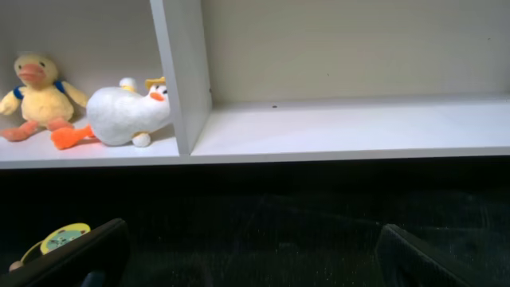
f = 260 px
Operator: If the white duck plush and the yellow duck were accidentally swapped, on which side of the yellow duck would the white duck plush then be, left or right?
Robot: left
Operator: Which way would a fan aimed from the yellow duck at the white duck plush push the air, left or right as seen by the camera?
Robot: right
